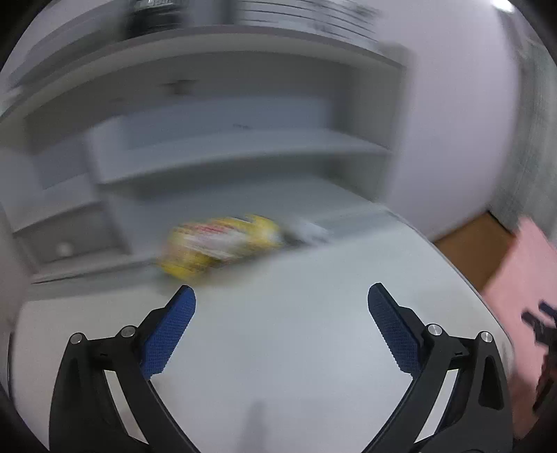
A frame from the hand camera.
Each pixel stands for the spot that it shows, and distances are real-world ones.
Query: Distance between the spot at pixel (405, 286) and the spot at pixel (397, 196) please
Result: 23.4 in
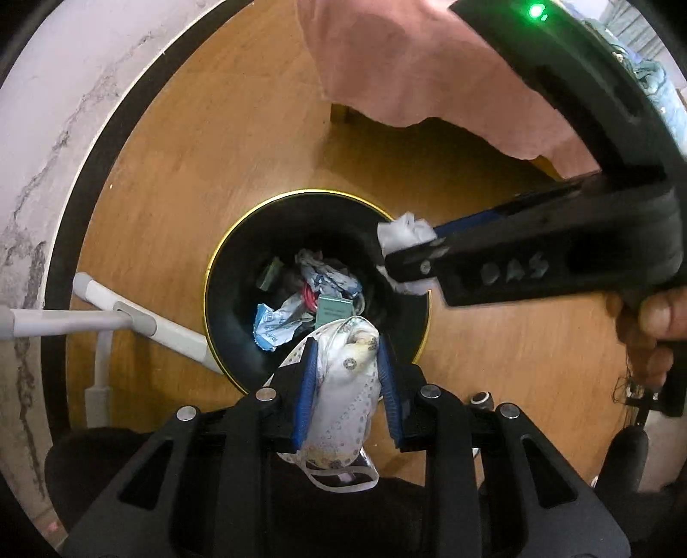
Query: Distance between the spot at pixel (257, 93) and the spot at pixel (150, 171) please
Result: 13.1 in
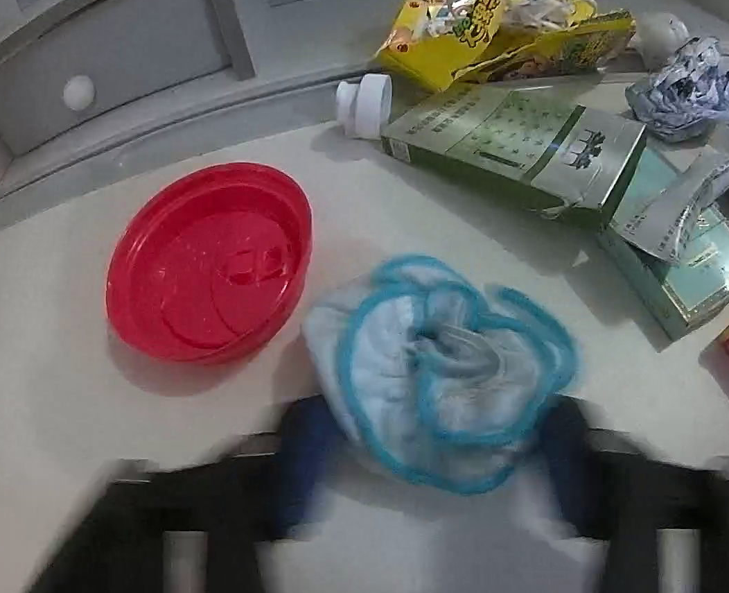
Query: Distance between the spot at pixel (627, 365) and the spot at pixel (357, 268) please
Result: 4.0 in
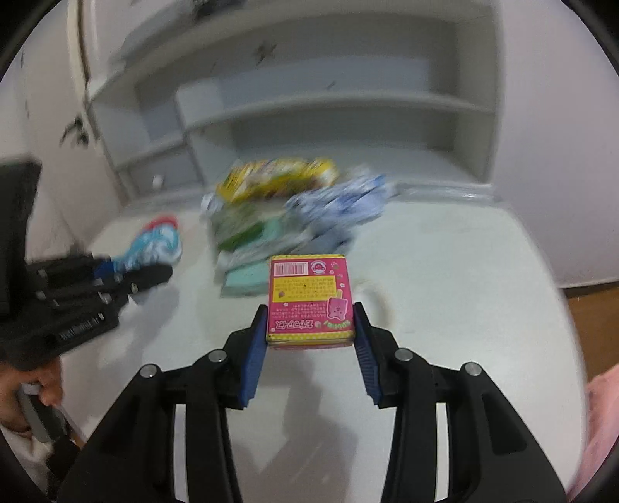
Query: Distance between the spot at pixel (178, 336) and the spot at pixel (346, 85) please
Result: 18.4 in
